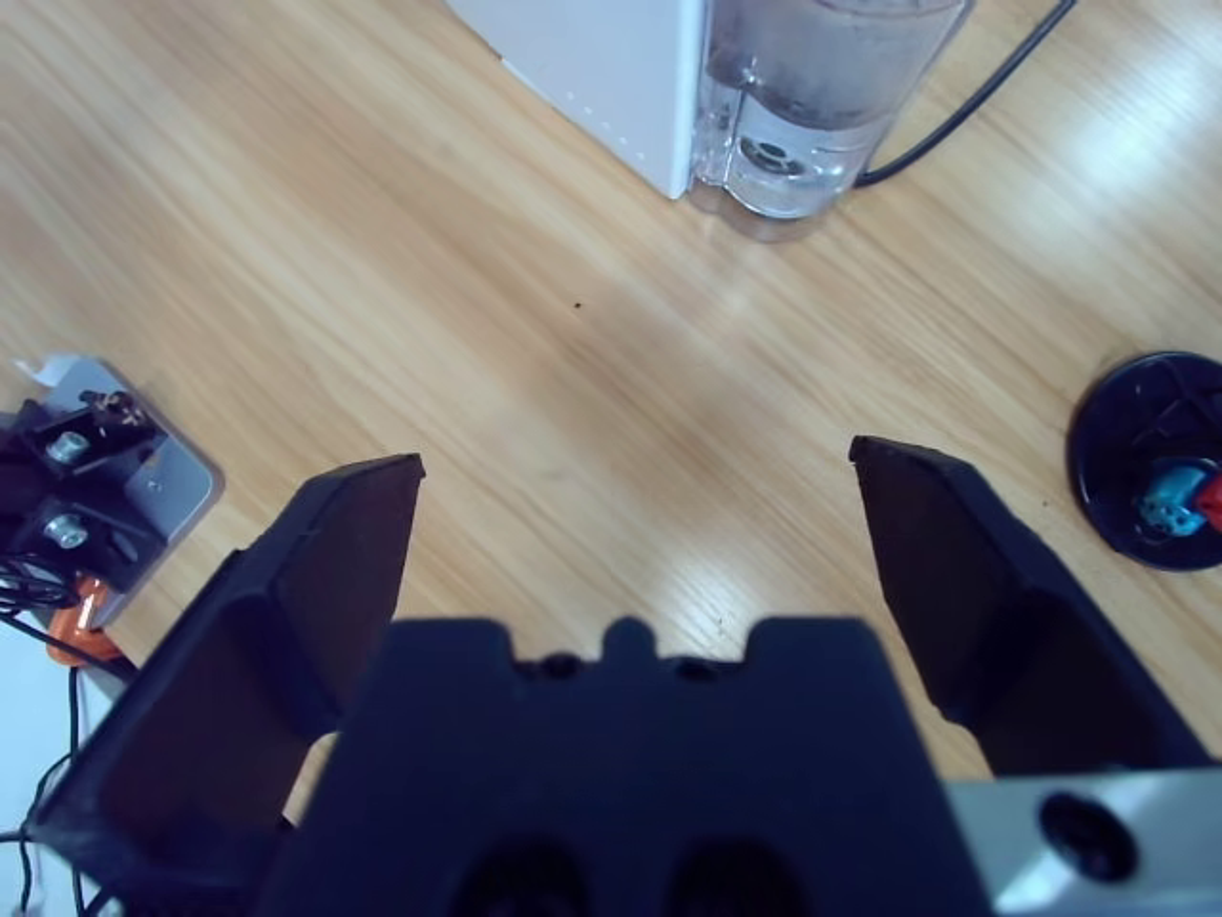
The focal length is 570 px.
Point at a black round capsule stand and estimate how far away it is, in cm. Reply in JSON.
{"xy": [1156, 461], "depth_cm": 26.3}
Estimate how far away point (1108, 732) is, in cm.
6.2
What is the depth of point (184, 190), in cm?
31.4
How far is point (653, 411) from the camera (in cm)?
29.8
